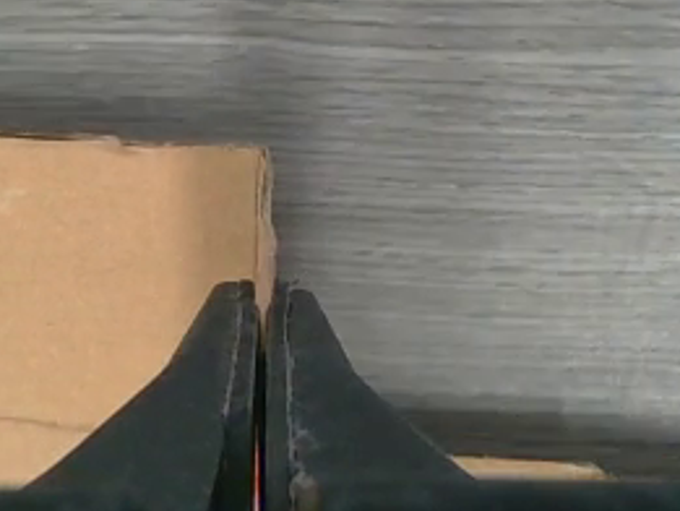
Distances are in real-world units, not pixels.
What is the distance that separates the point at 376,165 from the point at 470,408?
0.175ft

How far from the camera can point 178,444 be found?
8.9 cm

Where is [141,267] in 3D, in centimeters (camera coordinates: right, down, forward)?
(-3.9, 0.2, 20.0)

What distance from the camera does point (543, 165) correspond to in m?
0.20

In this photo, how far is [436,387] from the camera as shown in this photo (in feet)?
0.70

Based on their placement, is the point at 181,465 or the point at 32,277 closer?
the point at 181,465

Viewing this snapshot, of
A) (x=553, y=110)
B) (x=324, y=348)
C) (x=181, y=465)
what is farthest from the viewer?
(x=553, y=110)

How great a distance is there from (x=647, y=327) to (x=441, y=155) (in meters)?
0.05

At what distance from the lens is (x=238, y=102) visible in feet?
0.67

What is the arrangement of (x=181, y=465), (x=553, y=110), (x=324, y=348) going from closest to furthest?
(x=181, y=465) < (x=324, y=348) < (x=553, y=110)

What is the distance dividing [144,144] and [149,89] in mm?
14

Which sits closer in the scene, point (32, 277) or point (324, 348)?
point (324, 348)

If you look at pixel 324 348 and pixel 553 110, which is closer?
pixel 324 348

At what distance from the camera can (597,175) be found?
0.673 ft

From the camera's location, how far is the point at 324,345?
0.12m

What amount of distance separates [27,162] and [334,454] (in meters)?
0.13

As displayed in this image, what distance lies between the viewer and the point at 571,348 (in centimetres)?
21.2

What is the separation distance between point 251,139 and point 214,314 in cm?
8.3

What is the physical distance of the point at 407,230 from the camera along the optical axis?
0.21 meters

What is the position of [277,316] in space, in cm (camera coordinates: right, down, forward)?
(-0.8, 0.8, 13.1)

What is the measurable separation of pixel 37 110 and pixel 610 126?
11.6 cm

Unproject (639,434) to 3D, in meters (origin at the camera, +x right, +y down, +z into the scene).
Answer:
(0.060, 0.036, 0.215)

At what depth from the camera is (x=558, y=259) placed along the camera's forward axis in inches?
8.21
